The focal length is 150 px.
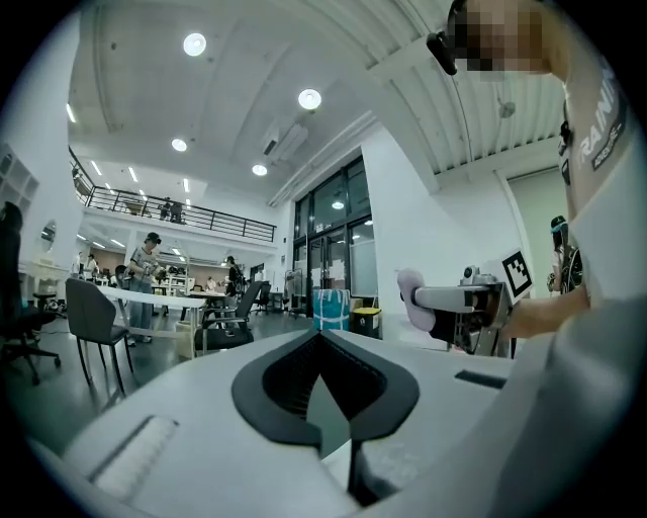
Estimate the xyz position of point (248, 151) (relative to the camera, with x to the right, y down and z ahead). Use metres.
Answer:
(-2.714, -3.845, 4.650)

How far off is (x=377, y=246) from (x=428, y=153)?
177.3 cm

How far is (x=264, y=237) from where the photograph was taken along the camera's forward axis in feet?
20.662

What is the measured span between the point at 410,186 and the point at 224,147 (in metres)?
6.115

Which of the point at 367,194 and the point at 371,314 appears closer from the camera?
the point at 371,314

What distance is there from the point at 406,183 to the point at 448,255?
59.00 inches

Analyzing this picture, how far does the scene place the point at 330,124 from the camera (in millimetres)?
3778

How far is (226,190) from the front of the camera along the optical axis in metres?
5.437

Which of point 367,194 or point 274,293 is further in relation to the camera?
point 274,293

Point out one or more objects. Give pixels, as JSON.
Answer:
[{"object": "soap", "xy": [408, 276]}]

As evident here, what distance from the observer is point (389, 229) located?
2.677 m

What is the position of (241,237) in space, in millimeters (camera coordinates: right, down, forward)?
(-3041, -684, 5324)

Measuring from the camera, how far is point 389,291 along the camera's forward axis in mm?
2516

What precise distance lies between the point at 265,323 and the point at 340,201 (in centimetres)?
396.0

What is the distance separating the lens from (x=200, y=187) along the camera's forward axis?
4.833 meters

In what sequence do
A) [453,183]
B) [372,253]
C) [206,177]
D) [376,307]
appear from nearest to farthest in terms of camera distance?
[453,183] → [376,307] → [372,253] → [206,177]

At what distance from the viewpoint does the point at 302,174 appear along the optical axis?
497.5 cm

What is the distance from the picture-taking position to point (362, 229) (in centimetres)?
360.7
